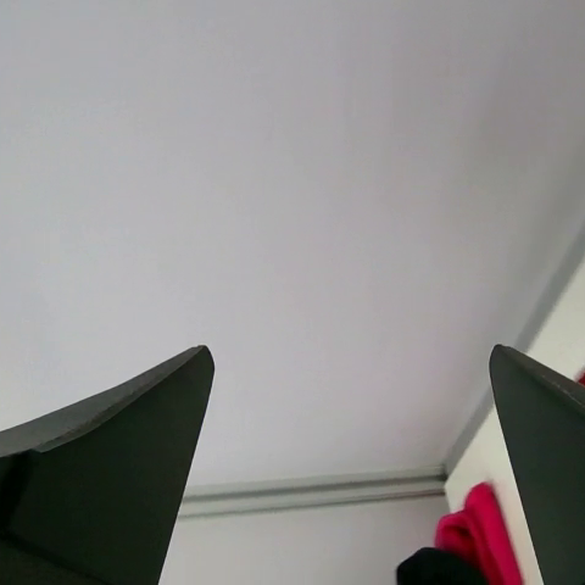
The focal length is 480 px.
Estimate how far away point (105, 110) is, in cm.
21.5
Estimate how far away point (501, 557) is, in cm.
38.7
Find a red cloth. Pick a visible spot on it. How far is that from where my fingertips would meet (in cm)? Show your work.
Where the fingertips would meet: at (349, 355), depth ≈ 14.9 cm
Red cloth: at (472, 533), depth ≈ 40.3 cm
Ahead = object depth − fingertip depth = 40.3 − 14.9 = 25.4 cm
Right of the fingertips ≈ 10.1 cm
Down from the fingertips ≈ 18.1 cm
Straight-line distance = √(ahead² + right² + down²) = √(25.4² + 10.1² + 18.1²) = 32.8 cm
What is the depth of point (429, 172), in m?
0.262
